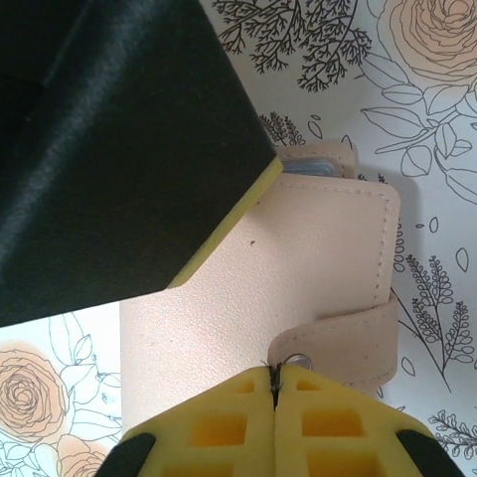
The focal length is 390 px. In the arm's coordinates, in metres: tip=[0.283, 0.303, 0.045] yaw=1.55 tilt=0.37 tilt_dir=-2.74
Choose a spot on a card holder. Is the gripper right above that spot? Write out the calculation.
Card holder: at (293, 283)
Where the gripper would land: (278, 372)
Offset right in the image ≈ 0.003 m
Offset up in the image ≈ 0.021 m
Image right, in the arm's axes = (cos(yaw), sin(yaw)) = (cos(1.55), sin(1.55)) = (0.021, 1.000)
Image up, in the arm's axes = (-sin(yaw), cos(yaw)) = (-1.000, 0.021)
Move = offset right × image right + offset up × image up = 0.003 × (0.021, 1.000) + 0.021 × (-1.000, 0.021) = (-0.021, 0.003) m
Goal = tip + move = (0.283, 0.303) + (-0.021, 0.003) = (0.262, 0.306) m
Length of the move = √((-0.021)² + 0.003²) = 0.021 m
Lined up (within 0.02 m)? 0.021 ≥ 0.02, so no
